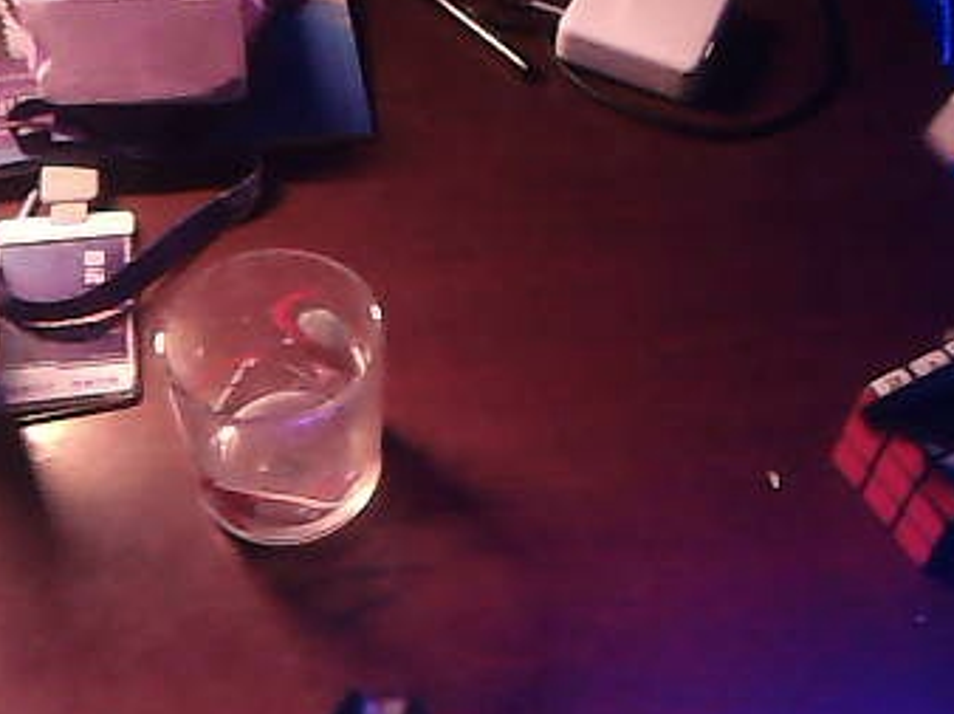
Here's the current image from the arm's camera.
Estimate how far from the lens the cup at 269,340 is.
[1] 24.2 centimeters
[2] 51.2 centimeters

2

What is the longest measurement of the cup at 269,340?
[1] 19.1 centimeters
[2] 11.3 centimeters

2

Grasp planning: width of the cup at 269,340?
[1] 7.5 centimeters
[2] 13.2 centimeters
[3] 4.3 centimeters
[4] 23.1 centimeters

1

